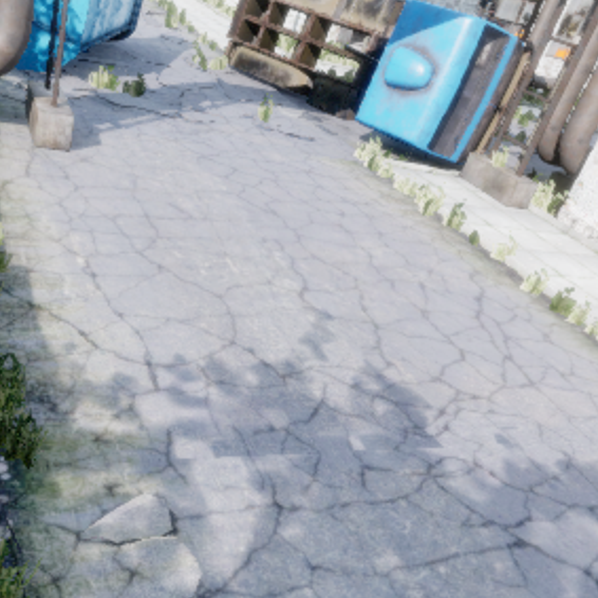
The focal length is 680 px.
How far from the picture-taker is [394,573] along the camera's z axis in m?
5.10

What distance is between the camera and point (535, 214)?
15.7m

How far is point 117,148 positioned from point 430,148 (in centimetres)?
864

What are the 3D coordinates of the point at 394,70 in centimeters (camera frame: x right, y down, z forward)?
(198, -498, 1560)

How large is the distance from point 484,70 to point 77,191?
10319mm

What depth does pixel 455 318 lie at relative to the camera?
9582mm

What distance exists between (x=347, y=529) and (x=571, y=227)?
11.6 metres

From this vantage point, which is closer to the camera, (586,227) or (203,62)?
(586,227)

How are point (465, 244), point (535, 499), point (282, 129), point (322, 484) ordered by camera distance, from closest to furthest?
point (322, 484) < point (535, 499) < point (465, 244) < point (282, 129)

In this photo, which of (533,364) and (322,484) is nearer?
(322,484)

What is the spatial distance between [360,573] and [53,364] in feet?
10.5

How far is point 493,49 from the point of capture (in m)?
15.9

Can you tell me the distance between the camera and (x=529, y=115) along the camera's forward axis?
1119 inches

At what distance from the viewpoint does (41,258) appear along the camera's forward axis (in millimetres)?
7575

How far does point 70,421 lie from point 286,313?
11.2 ft

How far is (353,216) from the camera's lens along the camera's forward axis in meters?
12.1

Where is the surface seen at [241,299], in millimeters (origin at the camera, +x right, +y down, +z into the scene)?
(-730, 11, 8200)

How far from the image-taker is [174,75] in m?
18.2

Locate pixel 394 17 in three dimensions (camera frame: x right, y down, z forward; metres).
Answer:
(2.33, -7.25, 18.49)

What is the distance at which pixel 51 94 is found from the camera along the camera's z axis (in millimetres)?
11352

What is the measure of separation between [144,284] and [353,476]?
11.2 ft

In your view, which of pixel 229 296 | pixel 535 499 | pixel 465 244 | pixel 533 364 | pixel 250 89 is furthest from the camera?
pixel 250 89

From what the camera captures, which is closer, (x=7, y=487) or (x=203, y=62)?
(x=7, y=487)
